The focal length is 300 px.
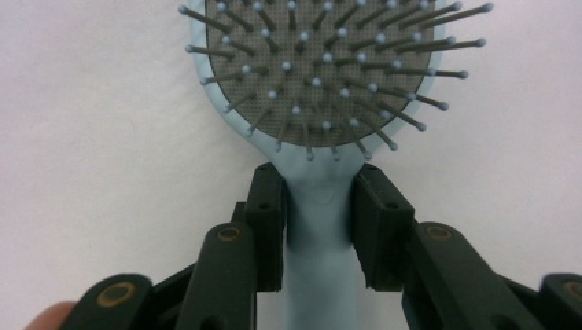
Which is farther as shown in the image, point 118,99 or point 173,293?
point 118,99

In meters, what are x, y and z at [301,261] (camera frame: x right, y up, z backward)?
(0.003, -0.030, -0.092)

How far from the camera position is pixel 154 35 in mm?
107

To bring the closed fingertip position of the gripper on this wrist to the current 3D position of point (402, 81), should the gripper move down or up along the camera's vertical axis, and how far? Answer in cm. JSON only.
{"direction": "up", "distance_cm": 3.0}

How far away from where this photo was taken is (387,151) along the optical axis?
117 mm

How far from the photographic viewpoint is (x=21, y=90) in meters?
0.11

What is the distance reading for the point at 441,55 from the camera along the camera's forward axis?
8.0 cm

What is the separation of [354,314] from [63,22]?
14.3cm

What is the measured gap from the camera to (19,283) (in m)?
0.13

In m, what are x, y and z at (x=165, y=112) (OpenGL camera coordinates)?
(-0.048, 0.020, -0.113)

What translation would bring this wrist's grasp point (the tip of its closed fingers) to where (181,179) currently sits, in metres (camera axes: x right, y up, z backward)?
(-0.053, 0.002, -0.005)

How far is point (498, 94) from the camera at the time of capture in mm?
112

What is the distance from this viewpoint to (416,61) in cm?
7.8

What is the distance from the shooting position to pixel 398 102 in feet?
0.27

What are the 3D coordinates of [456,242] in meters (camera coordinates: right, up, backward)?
(0.037, -0.018, -0.067)

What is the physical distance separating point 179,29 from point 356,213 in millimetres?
89

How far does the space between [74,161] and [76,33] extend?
0.156 ft

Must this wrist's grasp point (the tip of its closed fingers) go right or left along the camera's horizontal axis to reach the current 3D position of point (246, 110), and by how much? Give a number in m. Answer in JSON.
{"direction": "left", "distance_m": 0.022}

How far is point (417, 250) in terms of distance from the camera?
67mm

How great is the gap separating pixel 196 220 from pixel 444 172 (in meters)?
0.10

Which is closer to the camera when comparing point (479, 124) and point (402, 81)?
point (402, 81)

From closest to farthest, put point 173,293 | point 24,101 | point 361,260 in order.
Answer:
point 173,293, point 361,260, point 24,101

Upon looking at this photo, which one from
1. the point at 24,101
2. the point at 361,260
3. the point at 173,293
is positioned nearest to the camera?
the point at 173,293

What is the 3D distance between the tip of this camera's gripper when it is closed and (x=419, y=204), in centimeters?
4.5

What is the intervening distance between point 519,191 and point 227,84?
12.3cm

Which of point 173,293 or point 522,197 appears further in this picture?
point 522,197

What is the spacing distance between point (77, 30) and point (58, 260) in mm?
94
